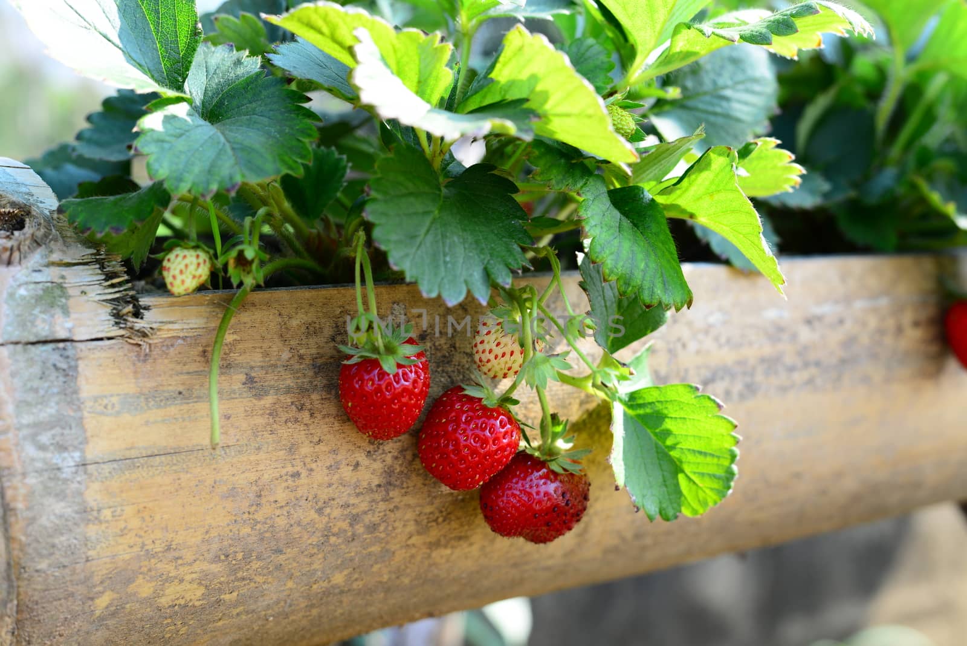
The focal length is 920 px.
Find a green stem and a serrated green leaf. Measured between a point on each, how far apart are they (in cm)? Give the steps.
Green stem: pixel (217, 361), depth ≈ 24.8 cm
Serrated green leaf: pixel (226, 127), depth ≈ 24.4 cm
Gap across the image ≈ 6.3 cm
Depth gap = 24.8 − 24.4 = 0.4 cm
Straight-line distance = √(gap across the image² + depth gap²) = √(6.3² + 0.4²) = 6.3 cm
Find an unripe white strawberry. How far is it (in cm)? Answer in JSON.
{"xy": [498, 350], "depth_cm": 27.6}
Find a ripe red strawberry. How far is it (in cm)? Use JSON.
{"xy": [466, 440], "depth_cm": 26.6}
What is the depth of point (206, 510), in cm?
25.8
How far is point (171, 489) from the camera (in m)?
0.253
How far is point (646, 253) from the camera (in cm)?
25.9
